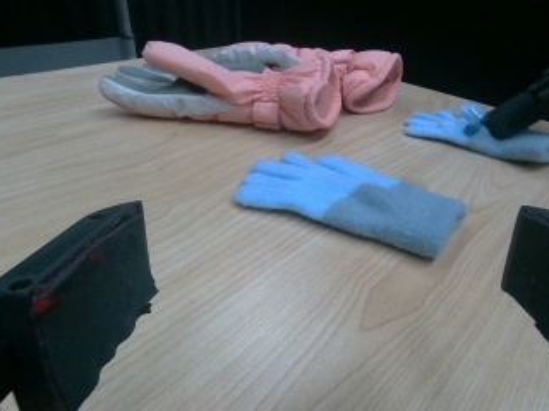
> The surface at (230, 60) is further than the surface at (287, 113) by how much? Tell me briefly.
84 mm.
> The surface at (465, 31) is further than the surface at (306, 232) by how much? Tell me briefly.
320 mm.
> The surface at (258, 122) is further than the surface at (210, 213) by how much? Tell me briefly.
93 mm.
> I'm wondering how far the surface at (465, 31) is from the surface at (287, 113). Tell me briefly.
Straight line: 398 mm.
